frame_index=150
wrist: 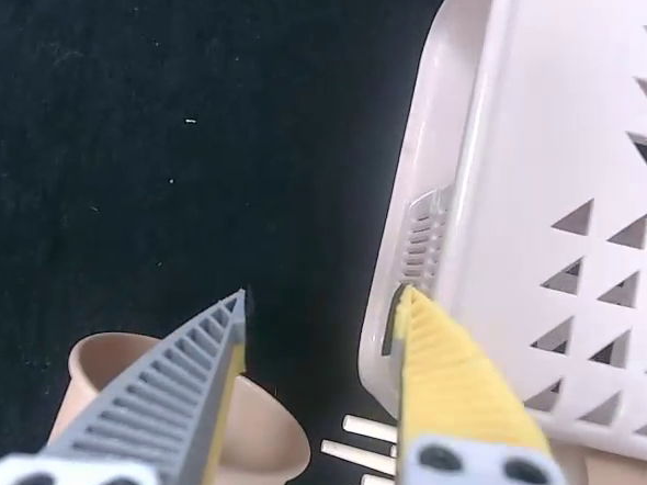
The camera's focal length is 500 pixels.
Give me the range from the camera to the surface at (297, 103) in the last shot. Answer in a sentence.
In camera coordinates, the surface at (297, 103) in the last shot has a depth of 19.5 centimetres.
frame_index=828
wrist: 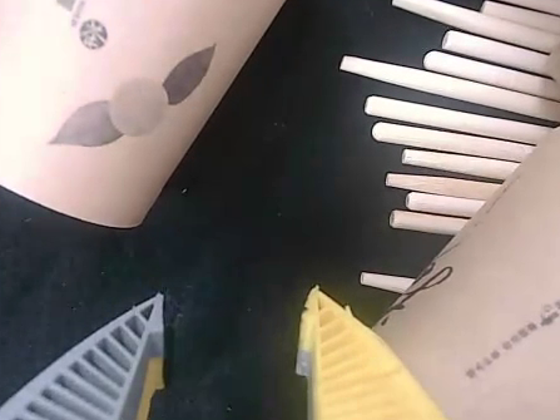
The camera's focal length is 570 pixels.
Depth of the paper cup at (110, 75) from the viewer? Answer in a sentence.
The paper cup at (110, 75) appears at a camera distance of 11.7 centimetres.
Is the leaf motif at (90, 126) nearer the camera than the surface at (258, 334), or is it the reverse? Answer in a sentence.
The nearer to the camera, of the leaf motif at (90, 126) and the surface at (258, 334), is the leaf motif at (90, 126).
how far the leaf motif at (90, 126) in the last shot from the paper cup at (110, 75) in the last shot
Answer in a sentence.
The 3D distance between the leaf motif at (90, 126) in the last shot and the paper cup at (110, 75) in the last shot comes to 1.2 centimetres.
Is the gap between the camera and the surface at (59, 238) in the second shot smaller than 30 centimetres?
yes
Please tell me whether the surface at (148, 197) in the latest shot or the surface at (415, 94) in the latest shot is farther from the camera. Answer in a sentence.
When the surface at (148, 197) in the latest shot and the surface at (415, 94) in the latest shot are compared by camera distance, the farther is the surface at (415, 94) in the latest shot.
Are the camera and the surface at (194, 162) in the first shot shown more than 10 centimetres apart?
yes
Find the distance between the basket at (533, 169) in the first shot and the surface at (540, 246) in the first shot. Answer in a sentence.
The Euclidean distance from the basket at (533, 169) in the first shot to the surface at (540, 246) in the first shot measures 2.0 centimetres.
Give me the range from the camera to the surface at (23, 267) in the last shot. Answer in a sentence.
The surface at (23, 267) in the last shot is at a depth of 17.1 centimetres.
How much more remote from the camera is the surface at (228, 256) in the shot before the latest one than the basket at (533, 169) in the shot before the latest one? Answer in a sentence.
The front-to-back separation from the basket at (533, 169) in the shot before the latest one back to the surface at (228, 256) in the shot before the latest one is 5.8 centimetres.
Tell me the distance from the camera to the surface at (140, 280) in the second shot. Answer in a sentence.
The depth of the surface at (140, 280) in the second shot is 17.4 centimetres.
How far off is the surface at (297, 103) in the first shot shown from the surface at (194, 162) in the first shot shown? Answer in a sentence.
In the real scene, the surface at (194, 162) in the first shot shown and the surface at (297, 103) in the first shot shown are separated by 4.7 centimetres, point to point.
